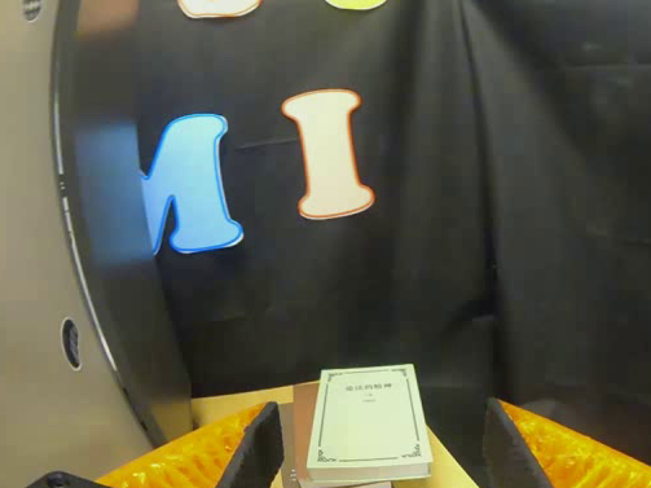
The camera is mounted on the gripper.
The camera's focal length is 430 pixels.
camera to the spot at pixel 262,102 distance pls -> The spot at pixel 262,102 appears at a camera distance of 79.2 cm.
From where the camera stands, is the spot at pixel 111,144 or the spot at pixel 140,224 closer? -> Of the spot at pixel 111,144 and the spot at pixel 140,224, the lower depth value goes to the spot at pixel 111,144.
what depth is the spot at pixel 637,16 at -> From where the picture was taken, the spot at pixel 637,16 is about 48.4 cm away.
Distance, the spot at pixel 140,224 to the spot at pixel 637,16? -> distance from the spot at pixel 140,224 to the spot at pixel 637,16 is roughly 93.9 cm
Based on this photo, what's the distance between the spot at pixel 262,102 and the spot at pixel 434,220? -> The real-world distance between the spot at pixel 262,102 and the spot at pixel 434,220 is approximately 46.7 cm.
